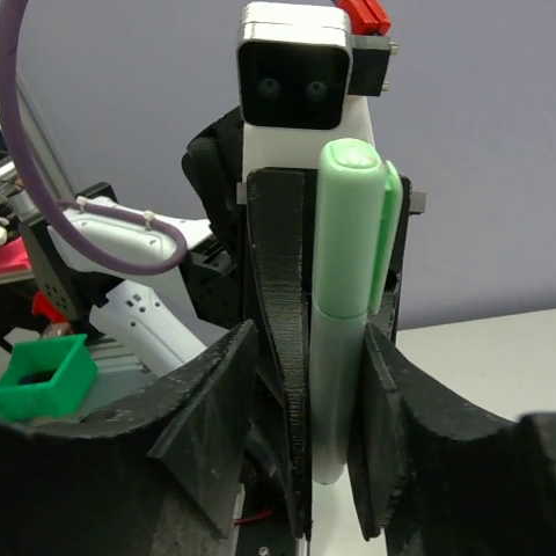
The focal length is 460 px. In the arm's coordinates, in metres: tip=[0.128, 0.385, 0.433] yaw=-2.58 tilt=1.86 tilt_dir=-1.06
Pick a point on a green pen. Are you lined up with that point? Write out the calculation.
Green pen: at (359, 185)
Where the gripper would land if lowered straight down: (306, 339)
Error right in the image: about 0.026 m
Error up in the image: about -0.027 m, after correcting for the viewing angle (in raw pixels, the point is above the landing spot)
Image right, in the arm's axes = (cos(yaw), sin(yaw)) = (cos(-2.58), sin(-2.58)) = (-0.846, -0.533)
Image up, in the arm's axes = (-sin(yaw), cos(yaw)) = (0.533, -0.846)
Move = error right * image right + error up * image up = 0.026 * (-0.846, -0.533) + (-0.027) * (0.533, -0.846) = (-0.036, 0.009) m
Target = tip + move = (0.128, 0.385) + (-0.036, 0.009) = (0.092, 0.394) m
Length of the move = sqrt((-0.036)^2 + 0.009^2) = 0.037 m
Lined up (within 0.02 m)? 0.037 >= 0.02, so no
